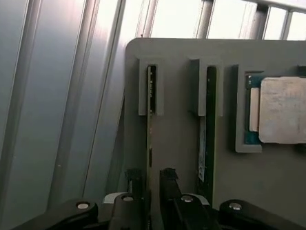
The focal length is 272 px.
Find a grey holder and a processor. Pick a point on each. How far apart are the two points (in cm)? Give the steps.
Grey holder: pixel (179, 140), depth ~ 18.7 cm
Processor: pixel (289, 109), depth ~ 17.3 cm
Difference in the image plane ~ 7.2 cm
Depth difference = 18.7 - 17.3 = 1.4 cm
Total distance = sqrt(difference in the image plane**2 + depth difference**2) = sqrt(7.2**2 + 1.4**2) = 7.3 cm
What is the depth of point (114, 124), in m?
0.194
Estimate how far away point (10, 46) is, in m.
0.192
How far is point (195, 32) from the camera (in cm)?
19.1
